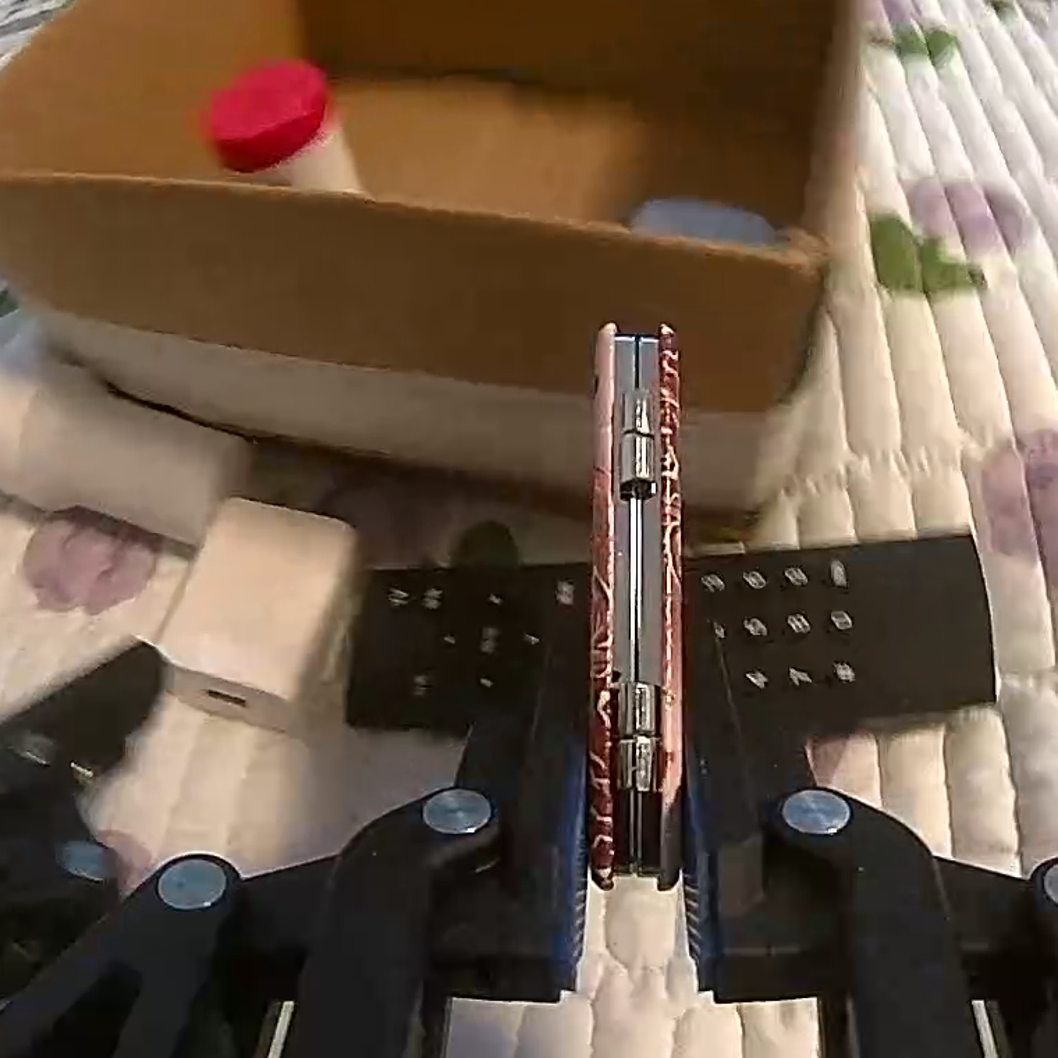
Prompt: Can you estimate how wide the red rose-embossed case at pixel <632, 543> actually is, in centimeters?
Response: Approx. 1.1 cm

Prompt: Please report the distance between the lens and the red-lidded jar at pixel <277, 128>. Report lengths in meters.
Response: Approx. 0.201 m

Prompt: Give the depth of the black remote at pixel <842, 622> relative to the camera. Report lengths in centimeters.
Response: Approx. 17.4 cm

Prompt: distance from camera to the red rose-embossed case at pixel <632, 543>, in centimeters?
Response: Approx. 10.1 cm

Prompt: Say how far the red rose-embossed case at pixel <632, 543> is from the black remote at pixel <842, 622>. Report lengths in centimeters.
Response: Approx. 9.0 cm

